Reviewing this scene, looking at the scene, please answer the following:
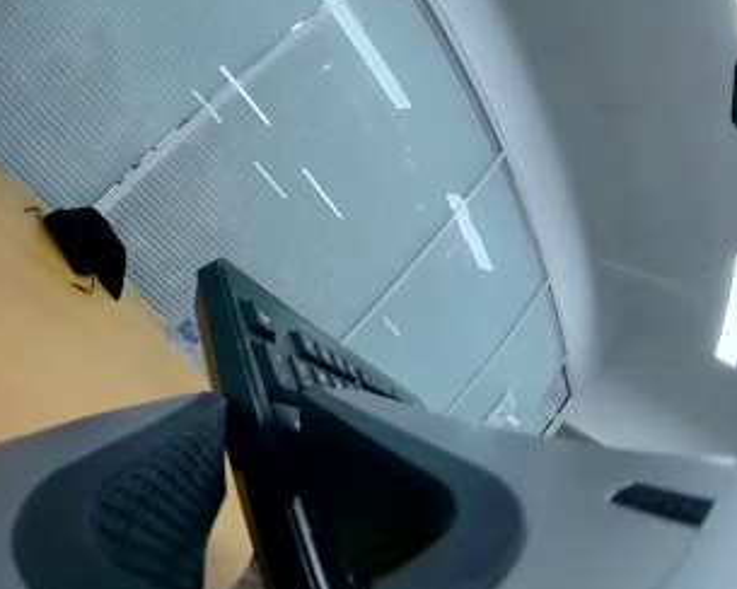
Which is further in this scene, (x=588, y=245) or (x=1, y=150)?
(x=588, y=245)

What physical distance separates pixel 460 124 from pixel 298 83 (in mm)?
541

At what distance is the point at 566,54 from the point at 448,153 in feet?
2.072

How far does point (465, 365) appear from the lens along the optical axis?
138.4 cm

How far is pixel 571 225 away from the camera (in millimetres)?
1446

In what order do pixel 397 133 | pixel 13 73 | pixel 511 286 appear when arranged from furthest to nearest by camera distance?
pixel 511 286 → pixel 397 133 → pixel 13 73

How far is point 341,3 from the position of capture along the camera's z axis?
79.6 cm

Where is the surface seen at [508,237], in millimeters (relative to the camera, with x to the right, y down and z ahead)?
(502, -188, 1317)

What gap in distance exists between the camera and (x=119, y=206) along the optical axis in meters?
0.699

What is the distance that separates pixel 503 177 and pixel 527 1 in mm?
619

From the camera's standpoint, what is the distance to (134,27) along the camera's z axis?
0.579m

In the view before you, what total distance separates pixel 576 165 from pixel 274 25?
1.209 m

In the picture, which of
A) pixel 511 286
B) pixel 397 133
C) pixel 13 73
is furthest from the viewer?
pixel 511 286

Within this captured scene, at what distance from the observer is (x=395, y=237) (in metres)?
1.086

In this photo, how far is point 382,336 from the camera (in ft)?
3.808

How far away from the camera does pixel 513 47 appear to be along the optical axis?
1.066m

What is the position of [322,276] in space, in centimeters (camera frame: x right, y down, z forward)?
(-12.5, -4.9, 101.3)

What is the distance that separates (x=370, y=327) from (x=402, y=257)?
0.229 meters

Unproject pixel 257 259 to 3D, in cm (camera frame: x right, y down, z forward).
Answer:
(-28.3, -8.6, 91.0)

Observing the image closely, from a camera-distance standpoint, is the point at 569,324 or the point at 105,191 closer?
the point at 105,191

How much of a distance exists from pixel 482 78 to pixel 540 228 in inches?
23.27

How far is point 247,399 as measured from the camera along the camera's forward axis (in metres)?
0.107

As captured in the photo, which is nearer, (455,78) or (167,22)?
(167,22)
